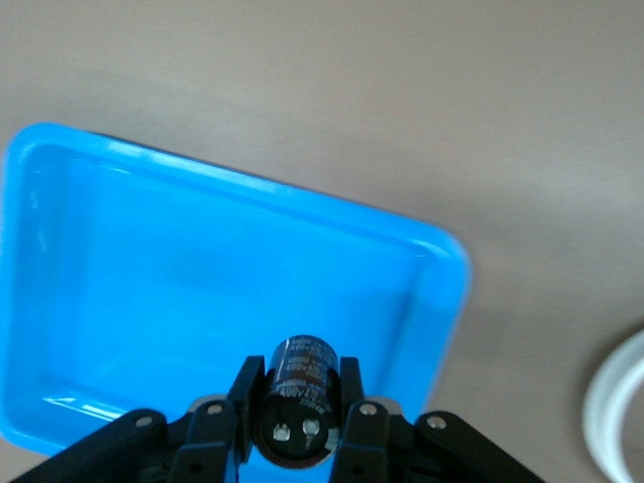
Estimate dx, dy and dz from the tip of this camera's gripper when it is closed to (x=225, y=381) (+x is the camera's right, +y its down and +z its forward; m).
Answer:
(-0.073, 0.051, 0.161)

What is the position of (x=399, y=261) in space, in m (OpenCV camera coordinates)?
(0.056, 0.011, 0.291)

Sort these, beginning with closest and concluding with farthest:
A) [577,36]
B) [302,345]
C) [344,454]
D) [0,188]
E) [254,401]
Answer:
[344,454]
[254,401]
[302,345]
[577,36]
[0,188]

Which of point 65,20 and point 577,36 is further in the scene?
point 65,20

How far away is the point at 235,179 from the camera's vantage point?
0.259m

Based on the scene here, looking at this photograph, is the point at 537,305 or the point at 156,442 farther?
the point at 537,305

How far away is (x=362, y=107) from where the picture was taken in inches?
10.71

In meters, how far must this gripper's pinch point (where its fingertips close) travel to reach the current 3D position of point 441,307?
0.140

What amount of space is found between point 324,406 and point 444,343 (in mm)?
169

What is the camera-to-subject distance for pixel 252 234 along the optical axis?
0.972 ft

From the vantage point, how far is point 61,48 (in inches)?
11.10

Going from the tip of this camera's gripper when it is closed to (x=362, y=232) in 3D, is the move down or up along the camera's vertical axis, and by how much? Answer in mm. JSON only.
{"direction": "up", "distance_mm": 72}

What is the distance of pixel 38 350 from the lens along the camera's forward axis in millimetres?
327

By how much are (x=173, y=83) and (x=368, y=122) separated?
0.471ft

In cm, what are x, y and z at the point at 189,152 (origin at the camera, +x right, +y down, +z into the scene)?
(-10.1, -6.9, 28.9)

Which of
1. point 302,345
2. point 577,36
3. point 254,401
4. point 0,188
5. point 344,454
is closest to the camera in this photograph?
point 344,454

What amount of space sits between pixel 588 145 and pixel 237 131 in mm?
244

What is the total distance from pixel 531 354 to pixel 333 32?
0.278 metres

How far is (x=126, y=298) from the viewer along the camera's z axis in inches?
12.46

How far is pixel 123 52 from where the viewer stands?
0.279m

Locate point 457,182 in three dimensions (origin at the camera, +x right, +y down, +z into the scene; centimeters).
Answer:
(9.4, -4.5, 27.7)

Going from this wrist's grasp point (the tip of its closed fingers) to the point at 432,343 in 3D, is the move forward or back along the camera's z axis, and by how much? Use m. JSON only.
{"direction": "forward", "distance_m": 0.112}

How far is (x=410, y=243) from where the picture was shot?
26.0cm

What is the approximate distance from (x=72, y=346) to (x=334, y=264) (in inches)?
9.29

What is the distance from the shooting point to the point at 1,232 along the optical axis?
0.282 meters

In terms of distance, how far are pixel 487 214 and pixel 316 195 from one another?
12.5cm

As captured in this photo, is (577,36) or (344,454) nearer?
(344,454)
